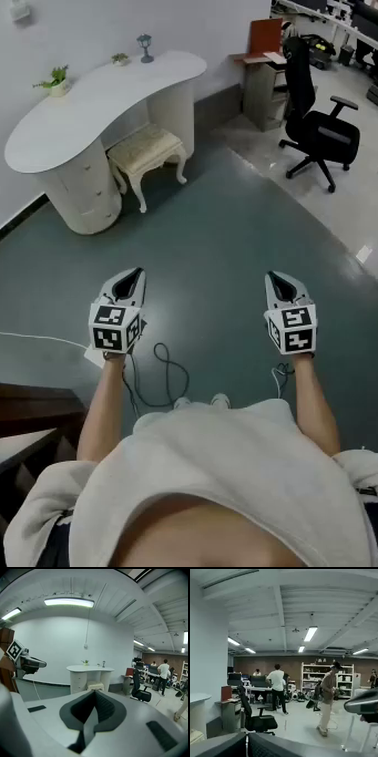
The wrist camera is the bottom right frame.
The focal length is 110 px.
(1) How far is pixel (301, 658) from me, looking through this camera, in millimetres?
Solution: Looks like 5890 millimetres.
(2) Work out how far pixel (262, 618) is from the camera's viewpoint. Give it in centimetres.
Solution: Roughly 315.0 centimetres.
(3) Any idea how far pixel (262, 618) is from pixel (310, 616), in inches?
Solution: About 52.2 inches.
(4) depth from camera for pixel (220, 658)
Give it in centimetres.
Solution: Roughly 218.4 centimetres.
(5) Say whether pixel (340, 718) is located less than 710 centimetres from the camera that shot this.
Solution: yes
